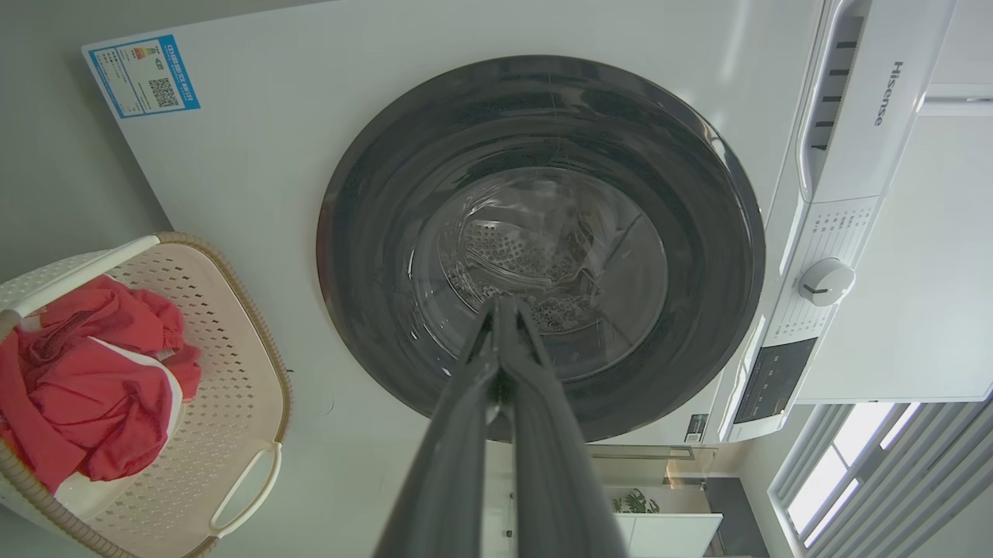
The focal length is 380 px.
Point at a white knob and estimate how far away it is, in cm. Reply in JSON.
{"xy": [824, 280], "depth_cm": 42.3}
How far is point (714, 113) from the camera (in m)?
0.34
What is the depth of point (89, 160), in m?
0.41
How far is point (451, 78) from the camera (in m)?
0.34
